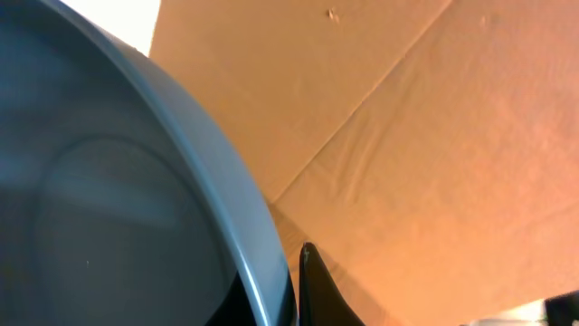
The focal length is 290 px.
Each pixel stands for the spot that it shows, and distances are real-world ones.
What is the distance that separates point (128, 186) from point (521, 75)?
42.3cm

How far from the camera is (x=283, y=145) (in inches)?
21.76

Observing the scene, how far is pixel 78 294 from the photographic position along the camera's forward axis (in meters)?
0.144

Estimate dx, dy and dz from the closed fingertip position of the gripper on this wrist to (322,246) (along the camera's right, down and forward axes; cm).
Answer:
(7.7, 14.8, 53.5)

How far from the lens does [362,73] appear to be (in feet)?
1.398

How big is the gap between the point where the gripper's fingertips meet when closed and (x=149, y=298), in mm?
76

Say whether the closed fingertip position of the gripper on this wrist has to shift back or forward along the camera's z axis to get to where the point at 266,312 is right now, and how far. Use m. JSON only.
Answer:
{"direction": "back", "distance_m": 0.040}

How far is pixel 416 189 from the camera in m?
0.470

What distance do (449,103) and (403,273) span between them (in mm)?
340

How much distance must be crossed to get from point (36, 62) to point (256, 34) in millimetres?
396

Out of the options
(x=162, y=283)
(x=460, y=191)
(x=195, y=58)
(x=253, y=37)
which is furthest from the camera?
(x=195, y=58)

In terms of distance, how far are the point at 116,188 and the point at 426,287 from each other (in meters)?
0.588

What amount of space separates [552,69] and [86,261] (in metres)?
0.463

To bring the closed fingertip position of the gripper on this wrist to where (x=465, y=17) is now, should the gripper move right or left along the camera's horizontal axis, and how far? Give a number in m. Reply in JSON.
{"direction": "right", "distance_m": 0.210}

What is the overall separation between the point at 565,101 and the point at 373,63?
22.5cm

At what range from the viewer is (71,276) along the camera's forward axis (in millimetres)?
144

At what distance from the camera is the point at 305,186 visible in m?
0.575

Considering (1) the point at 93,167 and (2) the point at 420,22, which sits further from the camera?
(2) the point at 420,22

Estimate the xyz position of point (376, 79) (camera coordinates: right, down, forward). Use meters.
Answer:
(0.129, -0.118, 0.421)

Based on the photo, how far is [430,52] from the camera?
0.374m

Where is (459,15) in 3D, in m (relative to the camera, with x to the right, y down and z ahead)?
(0.204, -0.172, 0.344)

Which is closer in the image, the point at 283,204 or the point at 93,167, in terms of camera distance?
the point at 93,167

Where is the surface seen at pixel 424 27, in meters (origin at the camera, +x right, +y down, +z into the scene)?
(0.173, -0.167, 0.364)

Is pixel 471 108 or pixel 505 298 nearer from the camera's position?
pixel 471 108

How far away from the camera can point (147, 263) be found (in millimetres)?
129

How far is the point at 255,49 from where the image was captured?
487 mm

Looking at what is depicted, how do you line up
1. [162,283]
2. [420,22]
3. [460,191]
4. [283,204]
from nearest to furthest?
[162,283] → [420,22] → [460,191] → [283,204]
